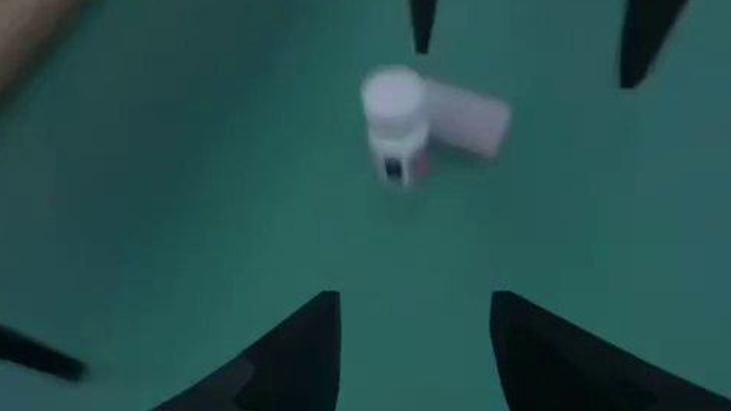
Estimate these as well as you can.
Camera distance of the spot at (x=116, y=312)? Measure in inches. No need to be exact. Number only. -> 11
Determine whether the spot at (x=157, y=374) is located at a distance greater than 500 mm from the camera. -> No
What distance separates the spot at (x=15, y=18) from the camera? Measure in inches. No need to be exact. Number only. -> 16
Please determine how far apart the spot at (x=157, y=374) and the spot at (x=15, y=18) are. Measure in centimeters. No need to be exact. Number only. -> 34
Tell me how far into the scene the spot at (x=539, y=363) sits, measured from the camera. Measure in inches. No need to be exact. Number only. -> 3
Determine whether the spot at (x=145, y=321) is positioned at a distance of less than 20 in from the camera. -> Yes
